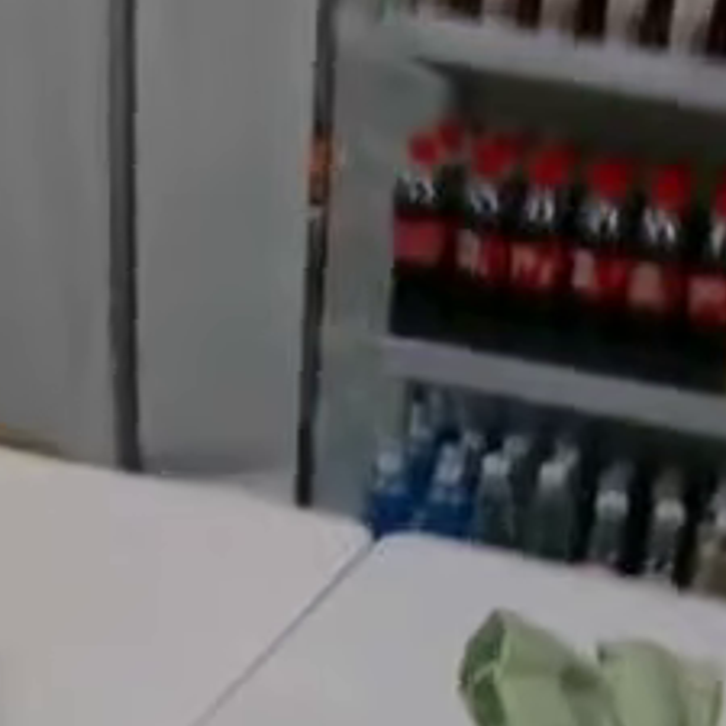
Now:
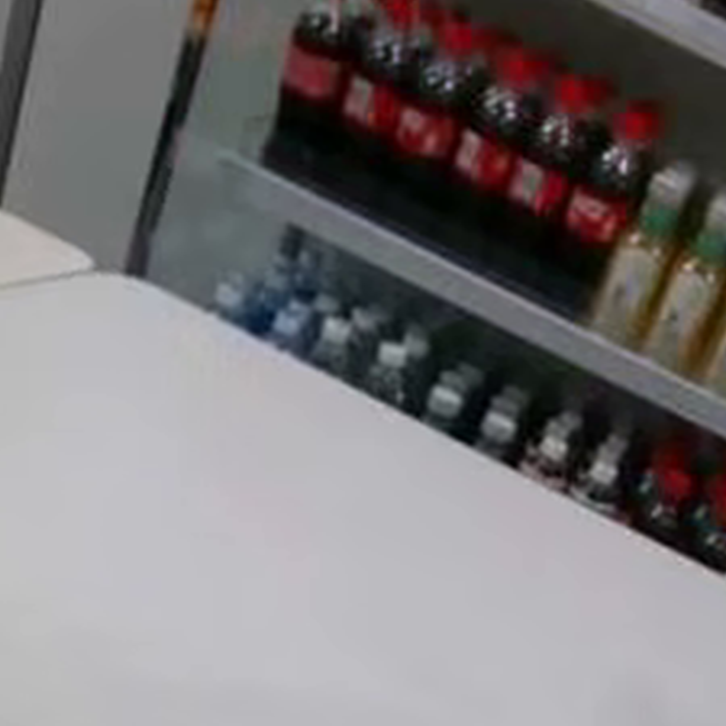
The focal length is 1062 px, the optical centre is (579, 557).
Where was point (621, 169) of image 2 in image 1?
out of view
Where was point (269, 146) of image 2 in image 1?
[394, 316]
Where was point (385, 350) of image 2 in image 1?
[544, 472]
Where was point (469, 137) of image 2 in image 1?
[580, 257]
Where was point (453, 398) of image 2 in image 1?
[618, 500]
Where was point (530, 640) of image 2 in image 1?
out of view
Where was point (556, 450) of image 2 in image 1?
out of view
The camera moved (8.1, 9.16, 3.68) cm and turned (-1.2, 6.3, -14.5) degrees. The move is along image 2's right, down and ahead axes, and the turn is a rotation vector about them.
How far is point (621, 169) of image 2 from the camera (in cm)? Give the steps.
Match in image 1: out of view, so can't triangulate
Estimated depth ≈ 119.2 cm
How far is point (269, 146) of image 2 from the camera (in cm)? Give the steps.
Match in image 1: (394, 316)
Lens distortion: small
Corrected for the turn = (394, 316) rotated by (1.2, -6.3, 14.5) degrees = (343, 232)
Disparity in y = 232 - 146 = 86 px
Pixels from centre = 232 - 557 = -325 px
Depth = (focal length × move down - pixels from centre × move ahead) / disparity = (1062 × 9.16 - (-325) × 3.68) / 86 = (9727.92 - (-1196)) / 86 = 10923.92 / 86 = 127.0 cm
